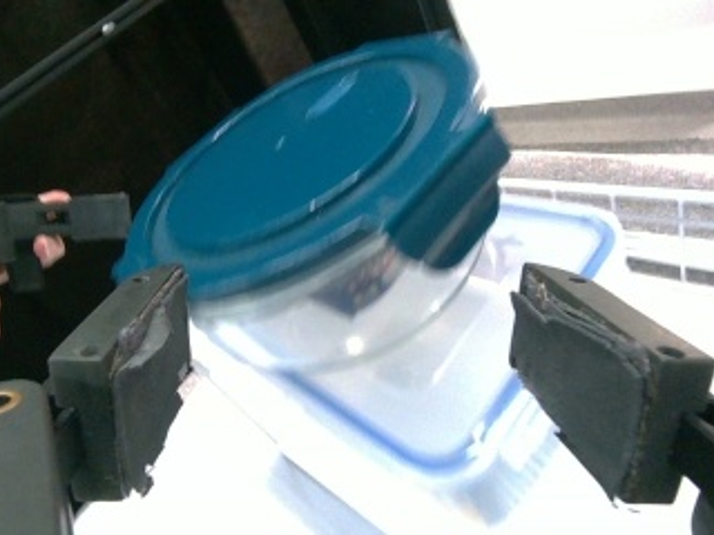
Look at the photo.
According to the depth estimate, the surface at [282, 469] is 48.9 cm from the camera.
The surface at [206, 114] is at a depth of 126.0 cm.
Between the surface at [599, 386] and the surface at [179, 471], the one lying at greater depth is the surface at [179, 471].
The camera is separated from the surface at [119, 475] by 6.9 cm.
